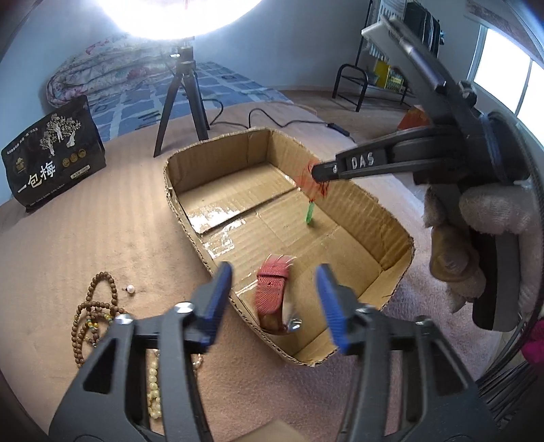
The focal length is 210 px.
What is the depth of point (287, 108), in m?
0.53
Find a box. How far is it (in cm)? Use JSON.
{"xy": [233, 194], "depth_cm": 27.6}
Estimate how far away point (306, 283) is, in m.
0.21
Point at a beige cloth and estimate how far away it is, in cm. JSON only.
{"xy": [114, 223], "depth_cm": 23.0}
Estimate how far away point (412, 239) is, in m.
0.18
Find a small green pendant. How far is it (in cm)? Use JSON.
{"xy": [312, 204], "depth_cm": 26.8}
